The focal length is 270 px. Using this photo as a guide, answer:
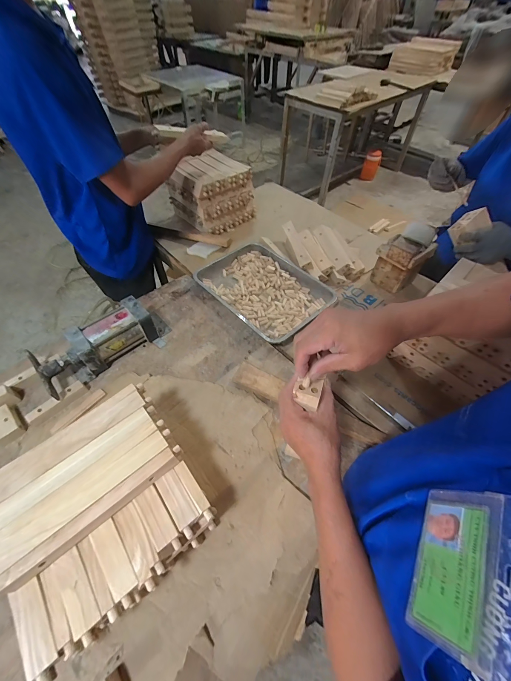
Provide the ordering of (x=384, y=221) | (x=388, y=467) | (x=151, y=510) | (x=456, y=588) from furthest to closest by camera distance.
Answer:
(x=384, y=221), (x=151, y=510), (x=388, y=467), (x=456, y=588)

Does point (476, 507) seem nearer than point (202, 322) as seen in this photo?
Yes

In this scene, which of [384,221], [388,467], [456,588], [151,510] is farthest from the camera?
[384,221]

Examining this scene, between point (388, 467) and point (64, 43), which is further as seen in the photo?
point (64, 43)

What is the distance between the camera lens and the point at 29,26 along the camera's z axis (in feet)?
1.64

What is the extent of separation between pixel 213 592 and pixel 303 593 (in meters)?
0.15

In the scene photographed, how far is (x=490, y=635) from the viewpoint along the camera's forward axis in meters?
0.16

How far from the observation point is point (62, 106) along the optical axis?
1.751 ft

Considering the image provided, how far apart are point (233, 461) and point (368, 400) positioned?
1.184 feet

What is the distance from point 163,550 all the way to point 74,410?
0.39m

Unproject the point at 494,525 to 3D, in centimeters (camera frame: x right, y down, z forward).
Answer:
(16.3, 12.6, 18.6)

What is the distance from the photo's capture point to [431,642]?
182mm

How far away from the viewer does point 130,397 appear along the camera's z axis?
485 millimetres

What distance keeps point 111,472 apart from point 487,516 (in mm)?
447

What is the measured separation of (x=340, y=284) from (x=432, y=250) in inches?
10.82

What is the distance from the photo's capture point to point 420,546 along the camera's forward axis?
0.755ft

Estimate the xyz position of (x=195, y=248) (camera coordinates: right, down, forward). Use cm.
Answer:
(-22.2, -34.2, 101.2)

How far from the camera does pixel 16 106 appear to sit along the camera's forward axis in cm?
53.5

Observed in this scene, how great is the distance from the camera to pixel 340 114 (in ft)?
6.85

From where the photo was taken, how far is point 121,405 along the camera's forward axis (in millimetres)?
477

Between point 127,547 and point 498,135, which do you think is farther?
point 498,135

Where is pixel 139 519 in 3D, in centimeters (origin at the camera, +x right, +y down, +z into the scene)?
(-17.5, 27.0, 41.3)

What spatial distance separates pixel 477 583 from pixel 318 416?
244mm
